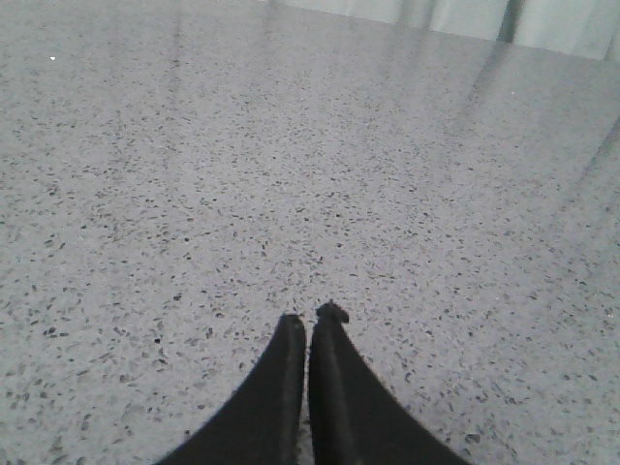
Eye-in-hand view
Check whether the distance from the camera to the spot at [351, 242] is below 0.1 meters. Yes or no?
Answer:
No
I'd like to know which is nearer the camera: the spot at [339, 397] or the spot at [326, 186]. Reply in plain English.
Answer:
That's the spot at [339, 397].
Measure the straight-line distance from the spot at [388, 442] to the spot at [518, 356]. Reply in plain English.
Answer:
About 0.14 meters, straight-line.
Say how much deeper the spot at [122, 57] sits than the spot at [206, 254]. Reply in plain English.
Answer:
Something like 0.15 meters.
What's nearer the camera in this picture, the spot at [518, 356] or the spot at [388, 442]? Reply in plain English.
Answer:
The spot at [388, 442] is in front.
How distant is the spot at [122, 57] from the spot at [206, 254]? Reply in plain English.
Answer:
That's roughly 0.22 meters.
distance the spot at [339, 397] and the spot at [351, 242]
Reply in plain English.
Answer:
0.15 meters
